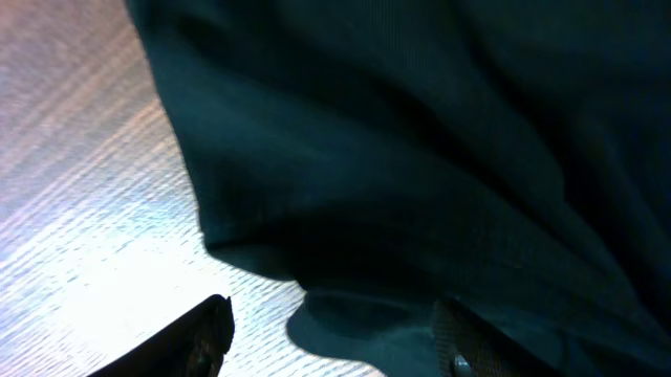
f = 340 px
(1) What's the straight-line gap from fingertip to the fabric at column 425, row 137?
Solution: About 6.8 centimetres.
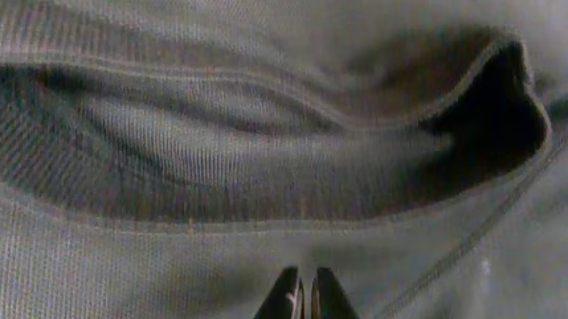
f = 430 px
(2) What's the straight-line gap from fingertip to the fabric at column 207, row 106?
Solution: About 5.3 centimetres.
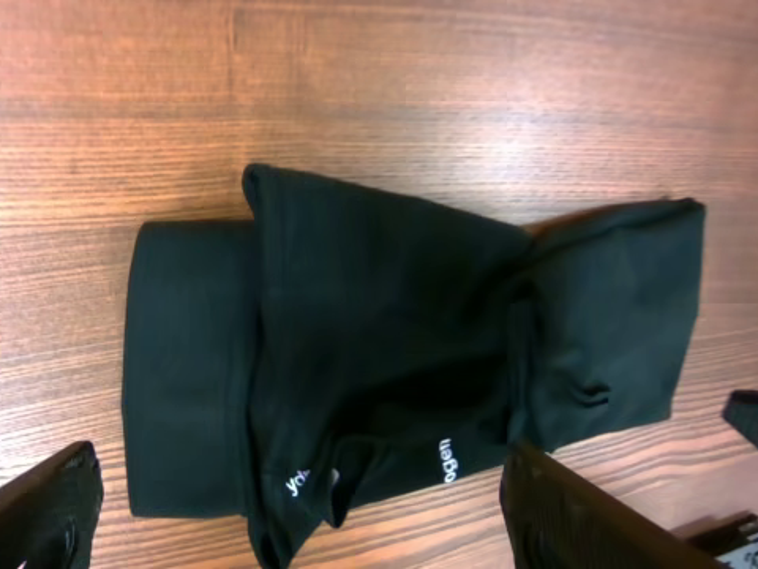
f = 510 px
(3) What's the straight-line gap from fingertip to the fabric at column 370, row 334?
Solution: About 19.2 centimetres.
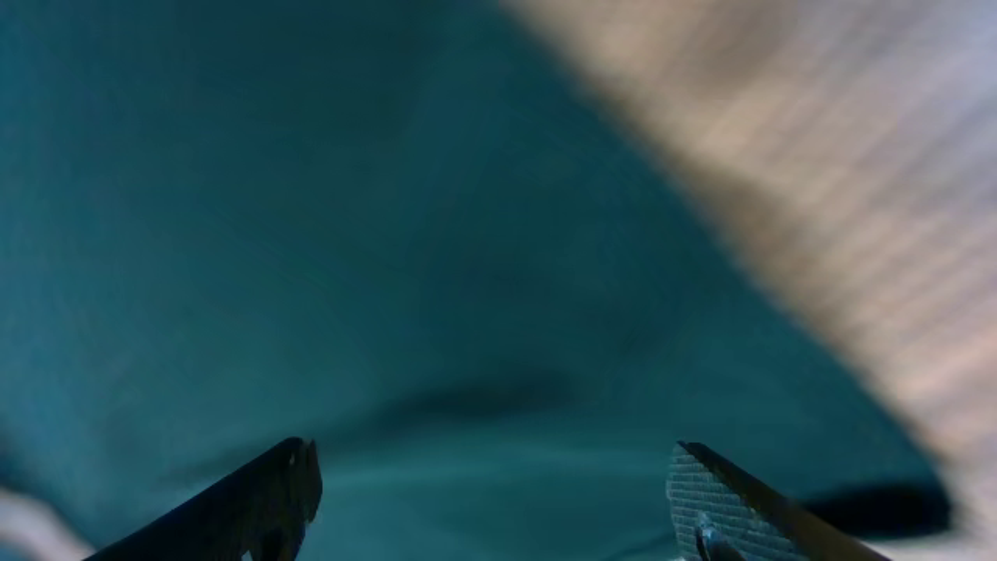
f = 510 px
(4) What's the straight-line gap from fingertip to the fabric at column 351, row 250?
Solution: About 11.1 centimetres.
